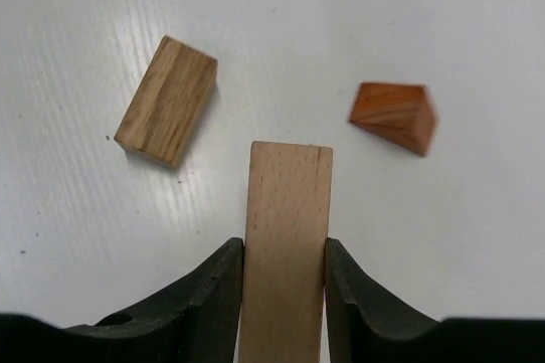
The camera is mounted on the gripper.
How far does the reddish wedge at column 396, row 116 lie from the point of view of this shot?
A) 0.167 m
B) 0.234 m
B
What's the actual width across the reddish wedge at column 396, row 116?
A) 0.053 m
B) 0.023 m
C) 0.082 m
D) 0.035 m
D
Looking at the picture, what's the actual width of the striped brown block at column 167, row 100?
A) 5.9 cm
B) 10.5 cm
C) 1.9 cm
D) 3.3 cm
D
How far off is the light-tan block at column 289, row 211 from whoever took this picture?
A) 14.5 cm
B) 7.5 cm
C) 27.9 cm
A
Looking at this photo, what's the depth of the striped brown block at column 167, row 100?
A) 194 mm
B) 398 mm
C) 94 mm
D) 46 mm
A
